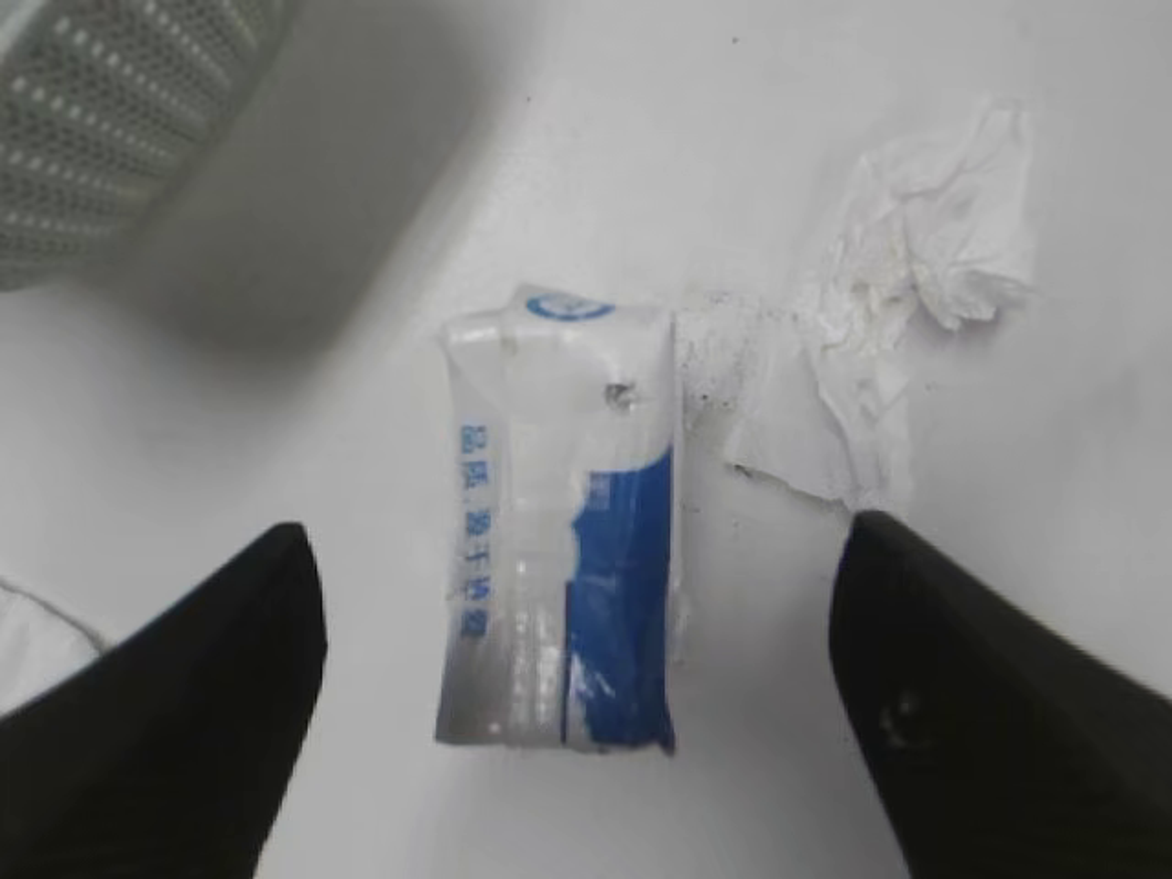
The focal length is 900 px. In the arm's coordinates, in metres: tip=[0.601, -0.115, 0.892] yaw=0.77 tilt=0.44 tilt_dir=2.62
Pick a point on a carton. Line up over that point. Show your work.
Carton: pixel (559, 586)
Going straight down, the gripper lands at: (586, 583)
Offset right in the image ≈ -0.005 m
Offset up in the image ≈ -0.001 m
Image right, in the arm's axes = (cos(yaw), sin(yaw)) = (cos(0.77), sin(0.77)) = (0.718, 0.696)
Image up, in the arm's axes = (-sin(yaw), cos(yaw)) = (-0.696, 0.718)
Move = offset right × image right + offset up × image up = -0.005 × (0.718, 0.696) + (-0.001) × (-0.696, 0.718) = (-0.003, -0.004) m
New position = tip + move = (0.601, -0.115) + (-0.003, -0.004) = (0.598, -0.119) m
Distance to move = √((-0.003)² + (-0.004)²) = 0.005 m
Lined up already (within 0.02 m)? 0.005 < 0.02, so yes
